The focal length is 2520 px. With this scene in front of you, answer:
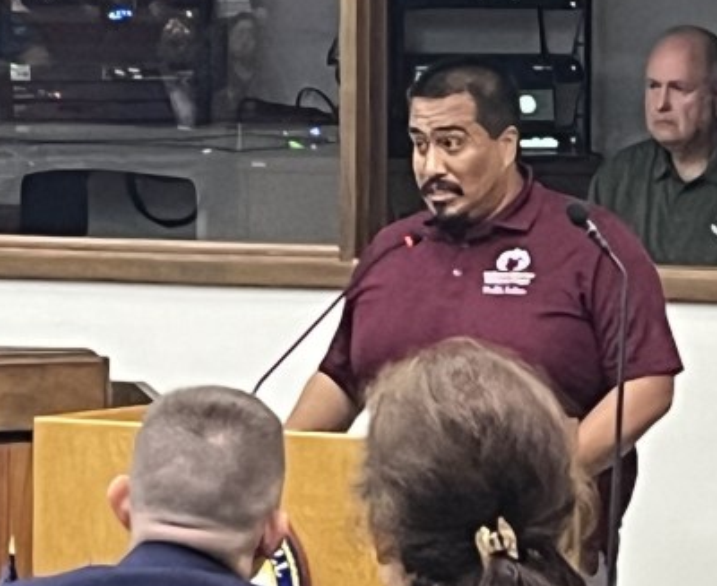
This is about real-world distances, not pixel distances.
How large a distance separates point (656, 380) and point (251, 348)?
1.78 m

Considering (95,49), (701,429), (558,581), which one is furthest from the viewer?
(95,49)

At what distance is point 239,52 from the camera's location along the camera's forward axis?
6827 mm

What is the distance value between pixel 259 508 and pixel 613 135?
3.50 metres

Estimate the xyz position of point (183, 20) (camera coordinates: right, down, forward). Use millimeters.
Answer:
(-473, -738, 6836)

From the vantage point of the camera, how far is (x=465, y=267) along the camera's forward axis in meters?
5.07

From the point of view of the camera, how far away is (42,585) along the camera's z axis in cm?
317

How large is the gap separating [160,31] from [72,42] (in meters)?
0.25

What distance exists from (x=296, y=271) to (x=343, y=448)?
228cm

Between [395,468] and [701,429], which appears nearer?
[395,468]

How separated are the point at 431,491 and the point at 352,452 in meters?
1.46

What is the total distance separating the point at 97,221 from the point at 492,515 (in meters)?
4.32

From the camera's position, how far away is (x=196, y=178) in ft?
22.3

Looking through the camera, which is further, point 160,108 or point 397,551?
point 160,108

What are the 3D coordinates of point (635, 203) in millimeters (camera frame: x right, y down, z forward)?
(683, -221, 6214)

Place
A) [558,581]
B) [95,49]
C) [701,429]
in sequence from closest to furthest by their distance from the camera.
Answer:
[558,581] → [701,429] → [95,49]

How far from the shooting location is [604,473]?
494 cm

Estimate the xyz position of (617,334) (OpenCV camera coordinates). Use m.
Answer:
(0.50, 0.08, 4.82)

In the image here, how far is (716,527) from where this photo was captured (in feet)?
19.2

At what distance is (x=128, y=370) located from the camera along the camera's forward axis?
21.4 feet

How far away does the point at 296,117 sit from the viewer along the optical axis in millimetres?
6693

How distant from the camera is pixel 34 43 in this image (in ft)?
22.8

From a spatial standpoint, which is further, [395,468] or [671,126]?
[671,126]
